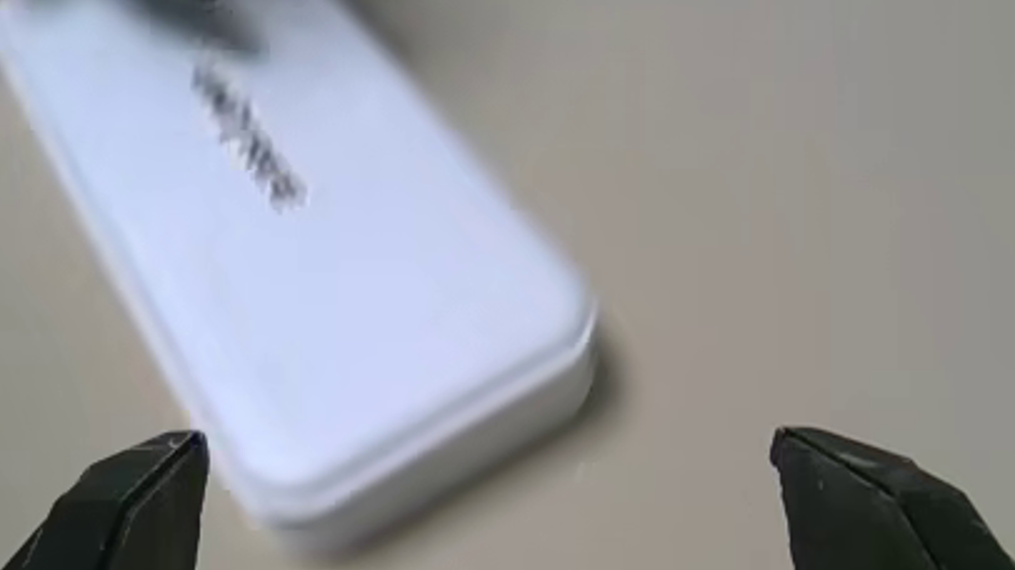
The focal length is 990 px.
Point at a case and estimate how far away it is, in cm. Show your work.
Location: (293, 236)
Endpoints: (121, 297), (443, 120)
Span in the image = √((443 - 121)² + (297 - 120)²) = 367 px
Real span ≈ 8.9 cm
Distance from the camera = focal length · real span / span in the image = 990 · 8.9 / 367 = 24.0 cm
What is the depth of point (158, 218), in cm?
23.7
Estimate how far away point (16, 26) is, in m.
0.277
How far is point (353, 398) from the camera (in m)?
0.204
